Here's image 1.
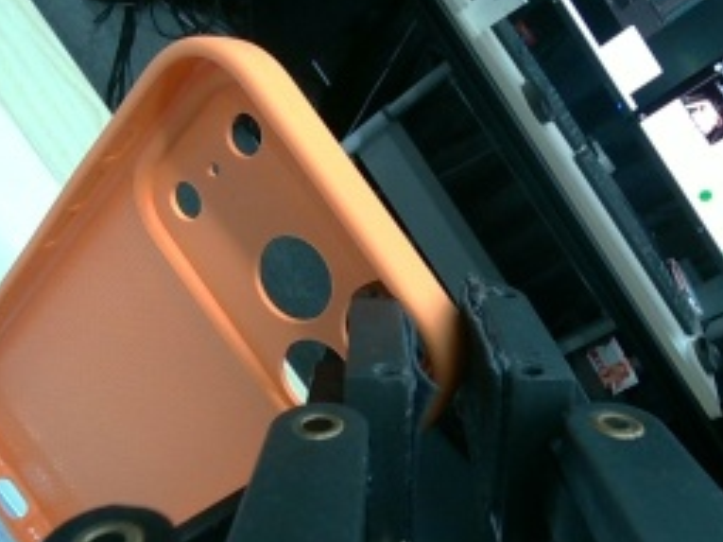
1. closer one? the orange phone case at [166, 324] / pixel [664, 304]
The orange phone case at [166, 324].
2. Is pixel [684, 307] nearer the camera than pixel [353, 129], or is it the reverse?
Pixel [684, 307].
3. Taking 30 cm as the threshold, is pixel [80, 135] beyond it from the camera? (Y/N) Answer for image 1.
Y.
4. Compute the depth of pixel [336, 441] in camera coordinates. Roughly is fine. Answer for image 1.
About 6 cm.
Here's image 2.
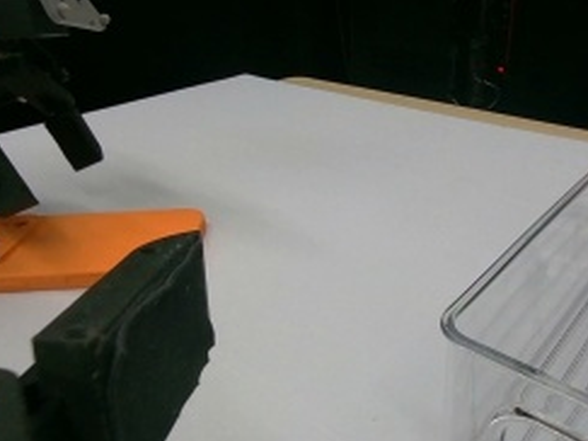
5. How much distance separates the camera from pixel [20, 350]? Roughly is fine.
About 27 cm.
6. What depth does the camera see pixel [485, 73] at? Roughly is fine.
About 205 cm.
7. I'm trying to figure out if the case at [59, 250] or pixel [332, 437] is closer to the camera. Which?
Pixel [332, 437].
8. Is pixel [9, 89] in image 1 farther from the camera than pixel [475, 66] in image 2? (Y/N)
N.
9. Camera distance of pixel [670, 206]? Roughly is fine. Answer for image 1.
About 148 cm.
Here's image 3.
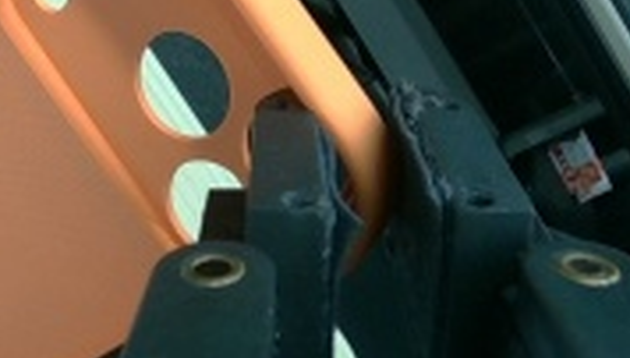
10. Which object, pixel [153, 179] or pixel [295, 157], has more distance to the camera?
Pixel [153, 179].
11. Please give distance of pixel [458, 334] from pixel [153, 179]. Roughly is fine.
About 6 cm.
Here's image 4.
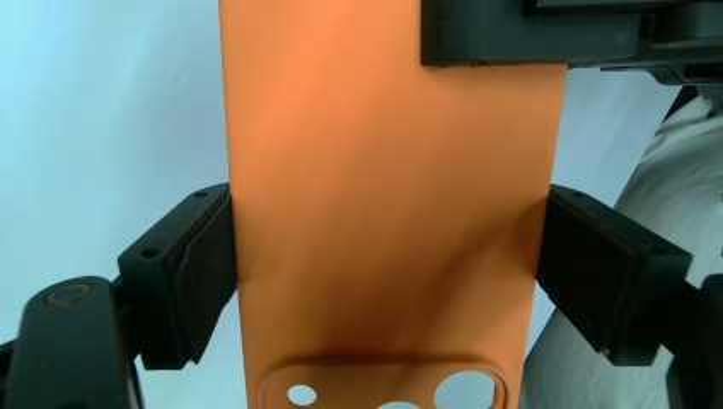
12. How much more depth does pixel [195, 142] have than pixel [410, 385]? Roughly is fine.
About 9 cm.
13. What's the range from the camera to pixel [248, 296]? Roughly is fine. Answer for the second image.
About 29 cm.
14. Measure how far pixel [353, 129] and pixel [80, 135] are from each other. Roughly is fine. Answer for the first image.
About 146 cm.
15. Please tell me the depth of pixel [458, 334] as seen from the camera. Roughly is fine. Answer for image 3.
About 8 cm.
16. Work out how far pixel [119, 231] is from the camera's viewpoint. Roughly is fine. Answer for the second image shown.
About 35 cm.
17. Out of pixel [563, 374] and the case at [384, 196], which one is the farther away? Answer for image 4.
Pixel [563, 374].
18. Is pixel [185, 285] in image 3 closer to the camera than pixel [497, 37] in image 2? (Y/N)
Y.
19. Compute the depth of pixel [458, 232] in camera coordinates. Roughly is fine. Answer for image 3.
About 7 cm.
